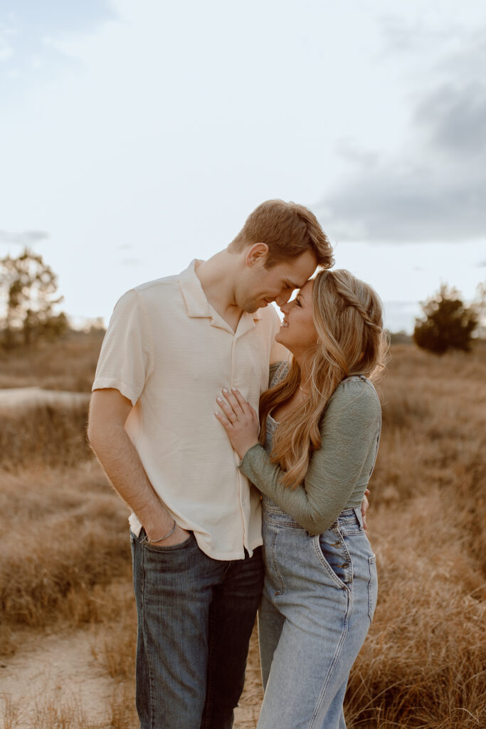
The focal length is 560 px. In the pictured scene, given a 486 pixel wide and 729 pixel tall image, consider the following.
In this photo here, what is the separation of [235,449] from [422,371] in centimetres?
1694

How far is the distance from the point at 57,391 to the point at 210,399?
11797 millimetres

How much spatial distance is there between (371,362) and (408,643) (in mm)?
1811

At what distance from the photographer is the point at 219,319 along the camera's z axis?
2.08m

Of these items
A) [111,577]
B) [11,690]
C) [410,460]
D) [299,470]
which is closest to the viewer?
[299,470]

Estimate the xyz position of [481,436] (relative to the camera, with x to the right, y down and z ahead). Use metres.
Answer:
(3.61, 1.08, 8.52)

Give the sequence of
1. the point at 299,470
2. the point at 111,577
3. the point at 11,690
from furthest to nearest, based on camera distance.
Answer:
the point at 111,577 → the point at 11,690 → the point at 299,470

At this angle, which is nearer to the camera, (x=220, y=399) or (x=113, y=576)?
(x=220, y=399)

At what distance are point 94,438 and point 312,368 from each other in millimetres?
801

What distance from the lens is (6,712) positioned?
9.35 feet

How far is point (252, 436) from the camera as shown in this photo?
2.06m

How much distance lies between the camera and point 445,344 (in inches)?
982

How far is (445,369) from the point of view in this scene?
62.0 ft

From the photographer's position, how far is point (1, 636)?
12.4 feet

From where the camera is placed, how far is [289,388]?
7.36 ft

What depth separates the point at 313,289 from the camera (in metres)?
2.12

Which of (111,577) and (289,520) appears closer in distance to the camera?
(289,520)

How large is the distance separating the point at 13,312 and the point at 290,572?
84.8 feet

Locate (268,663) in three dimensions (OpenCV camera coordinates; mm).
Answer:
(102, 1183, 2229)

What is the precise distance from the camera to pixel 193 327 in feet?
6.67

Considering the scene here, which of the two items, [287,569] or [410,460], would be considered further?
[410,460]

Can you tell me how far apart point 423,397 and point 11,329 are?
2024cm

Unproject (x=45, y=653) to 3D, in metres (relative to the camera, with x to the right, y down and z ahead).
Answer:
(-1.32, 1.92, 3.74)
